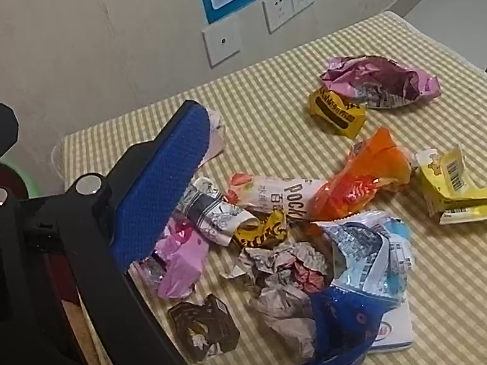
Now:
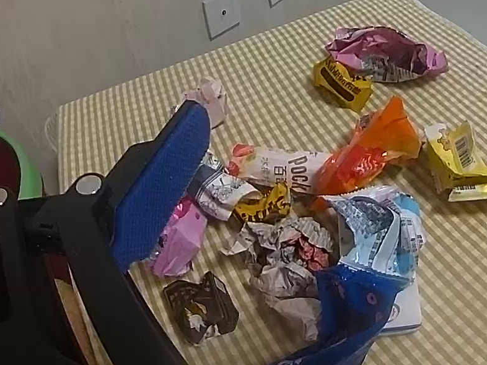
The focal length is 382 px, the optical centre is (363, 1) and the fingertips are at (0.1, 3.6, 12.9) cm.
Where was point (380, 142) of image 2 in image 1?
[370, 169]
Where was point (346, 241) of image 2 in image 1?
[339, 264]
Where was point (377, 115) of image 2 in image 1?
[366, 145]
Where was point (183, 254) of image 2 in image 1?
[186, 278]
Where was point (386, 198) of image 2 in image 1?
[377, 223]
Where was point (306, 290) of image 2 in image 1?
[302, 310]
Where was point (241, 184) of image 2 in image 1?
[240, 211]
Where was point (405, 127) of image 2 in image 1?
[394, 155]
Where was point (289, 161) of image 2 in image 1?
[285, 188]
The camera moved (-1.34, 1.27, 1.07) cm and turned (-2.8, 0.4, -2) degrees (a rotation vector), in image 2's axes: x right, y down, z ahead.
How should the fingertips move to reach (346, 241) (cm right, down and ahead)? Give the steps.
Match in image 1: (339, 264)
Lens distortion: too large to triangulate
Estimated depth ≈ 22.6 cm
Right of the camera ≈ -1.2 cm
Down from the camera ≈ 16.6 cm
Offset = (right, down, depth) − fingertips = (-1.2, 16.6, 22.6) − (0.1, 3.6, 12.9) = (-1.3, 13.0, 9.7) cm
Would the fingertips close on that exact spot? no
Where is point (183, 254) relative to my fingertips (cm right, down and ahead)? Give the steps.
Match in image 1: (186, 278)
Lens distortion: too large to triangulate
Estimated depth ≈ 22.4 cm
Right of the camera ≈ -14.0 cm
Down from the camera ≈ 19.7 cm
Offset = (right, down, depth) − fingertips = (-14.0, 19.7, 22.4) − (0.1, 3.6, 12.9) = (-14.1, 16.1, 9.5) cm
Would the fingertips close on that exact spot? no
